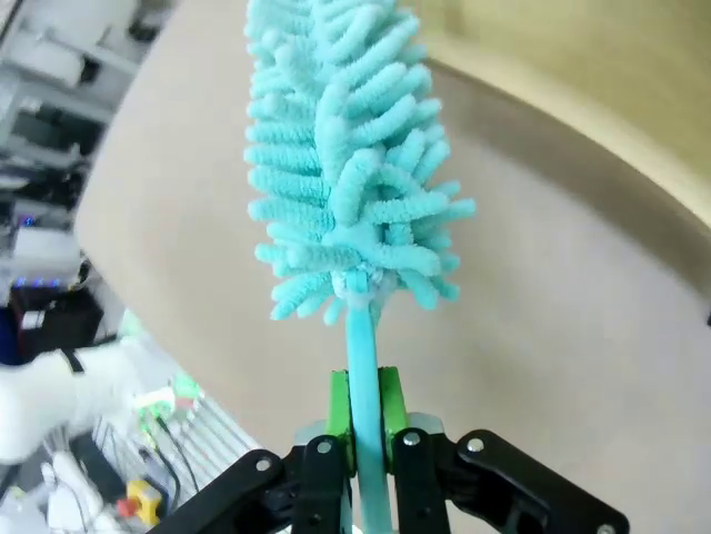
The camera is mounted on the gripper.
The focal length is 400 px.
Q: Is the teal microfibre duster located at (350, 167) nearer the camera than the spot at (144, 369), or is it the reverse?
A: teal microfibre duster located at (350, 167)
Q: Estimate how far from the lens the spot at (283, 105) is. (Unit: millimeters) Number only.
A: 121
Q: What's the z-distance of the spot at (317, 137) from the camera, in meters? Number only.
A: 0.116
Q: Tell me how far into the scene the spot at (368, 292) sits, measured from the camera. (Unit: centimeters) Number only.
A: 11.8
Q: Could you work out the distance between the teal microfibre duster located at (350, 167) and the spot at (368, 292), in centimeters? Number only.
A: 3.6
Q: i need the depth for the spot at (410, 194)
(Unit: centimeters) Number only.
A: 11.7
